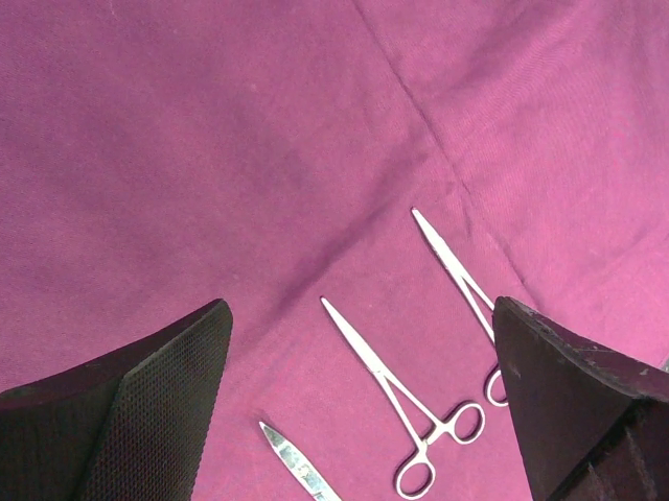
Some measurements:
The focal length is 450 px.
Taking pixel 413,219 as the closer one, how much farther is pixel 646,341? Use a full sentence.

Along the optical axis, pixel 646,341 is offset behind pixel 413,219 by 11.6 cm.

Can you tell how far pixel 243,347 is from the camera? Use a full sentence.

From where the picture was taken, pixel 243,347 is about 21.9 cm away.

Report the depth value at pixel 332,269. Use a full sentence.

Measured from the camera, pixel 332,269 is 23.0 cm away.

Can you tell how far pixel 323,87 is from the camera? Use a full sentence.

From the viewpoint of this photo, pixel 323,87 is 20.8 cm away.

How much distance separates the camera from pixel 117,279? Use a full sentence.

In camera coordinates, pixel 117,279 has a depth of 19.1 cm.

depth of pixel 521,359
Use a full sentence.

The z-distance from the camera to pixel 521,359 is 11.9 cm.

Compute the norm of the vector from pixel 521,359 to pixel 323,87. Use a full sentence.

The Euclidean distance from pixel 521,359 to pixel 323,87 measures 14.8 cm.

